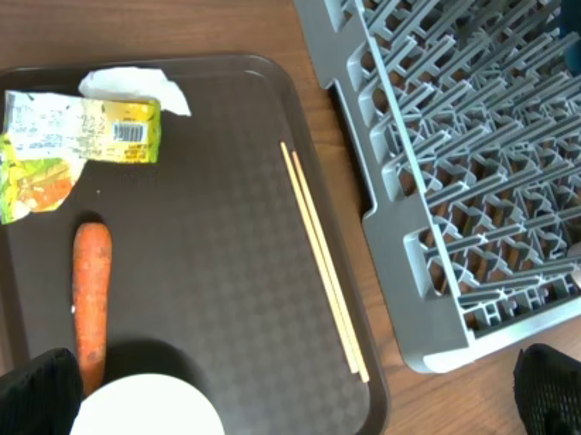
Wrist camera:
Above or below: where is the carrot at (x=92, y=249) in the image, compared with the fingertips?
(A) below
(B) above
B

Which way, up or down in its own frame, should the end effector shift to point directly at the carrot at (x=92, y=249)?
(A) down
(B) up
A

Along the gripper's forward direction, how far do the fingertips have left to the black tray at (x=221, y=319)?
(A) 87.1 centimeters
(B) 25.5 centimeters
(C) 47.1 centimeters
B

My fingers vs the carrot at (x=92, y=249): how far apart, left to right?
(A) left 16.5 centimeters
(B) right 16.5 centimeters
A

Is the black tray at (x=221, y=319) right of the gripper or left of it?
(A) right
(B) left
B

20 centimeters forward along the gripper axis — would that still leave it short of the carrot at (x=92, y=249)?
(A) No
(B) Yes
B

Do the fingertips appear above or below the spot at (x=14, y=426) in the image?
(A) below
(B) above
B

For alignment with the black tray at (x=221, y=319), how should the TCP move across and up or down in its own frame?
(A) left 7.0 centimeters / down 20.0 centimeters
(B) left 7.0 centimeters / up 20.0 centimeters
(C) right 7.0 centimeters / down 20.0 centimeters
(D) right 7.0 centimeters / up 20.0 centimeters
A

